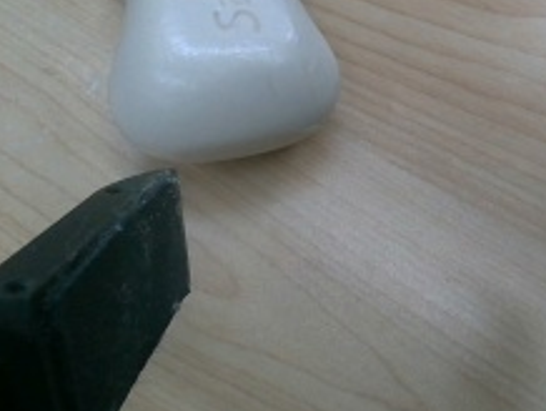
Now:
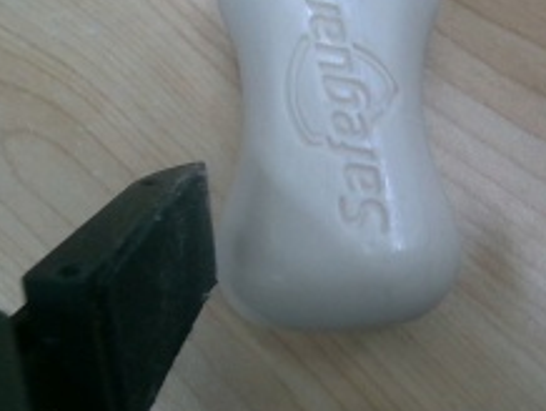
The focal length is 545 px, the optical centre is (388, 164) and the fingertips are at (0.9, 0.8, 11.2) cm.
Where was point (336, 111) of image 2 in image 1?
out of view
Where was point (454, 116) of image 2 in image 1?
[327, 6]
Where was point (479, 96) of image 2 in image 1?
out of view
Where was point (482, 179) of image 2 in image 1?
[360, 50]
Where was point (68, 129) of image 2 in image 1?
out of view
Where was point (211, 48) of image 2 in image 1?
out of view
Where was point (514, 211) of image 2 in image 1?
[396, 72]
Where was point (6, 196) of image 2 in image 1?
out of view
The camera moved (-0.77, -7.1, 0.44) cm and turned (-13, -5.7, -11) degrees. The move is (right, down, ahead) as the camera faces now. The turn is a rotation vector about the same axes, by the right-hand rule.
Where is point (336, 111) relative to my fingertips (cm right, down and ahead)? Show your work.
Match in image 1: out of view, so can't triangulate
Depth by eye ≈ 10.8 cm
Right of the camera = (x − centre x) × depth / focal length = (336 − 388) × 10.8 / 545 = -1.0 cm
Down from the camera = (y − centre y) × depth / focal length = (111 − 164) × 10.8 / 545 = -1.1 cm
Offset = (right, down, depth) − fingertips = (-1.0, -1.1, 10.8) − (0.9, 0.8, 11.2) = (-1.9, -1.9, -0.4) cm
Between the fingers? no
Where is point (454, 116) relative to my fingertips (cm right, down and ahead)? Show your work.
Match in image 1: (327, 6)
Lens distortion: small
With the camera's turn undone = (327, 6) rotated by (13, 5.7, 11) degrees = (425, -143)
Shift in y = -143 − 116 = -259 px
Pixels from centre = -143 − 164 = -307 px
Depth = (focal length × move down − pixels from centre × move ahead) / shift = (545 × (-7.1) − (-307) × 0.44) / (-259) = (-3869.5 − (-135.08)) / (-259) = -3734.42 / (-259) = 14.4 cm
Right of the camera = (x − centre x) × depth / focal length = (454 − 388) × 14.4 / 545 = 1.7 cm
Down from the camera = (y − centre y) × depth / focal length = (116 − 164) × 14.4 / 545 = -1.3 cm
Offset = (right, down, depth) − fingertips = (1.7, -1.3, 14.4) − (0.9, 0.8, 11.2) = (0.8, -2.1, 3.2) cm
Between the fingers? no
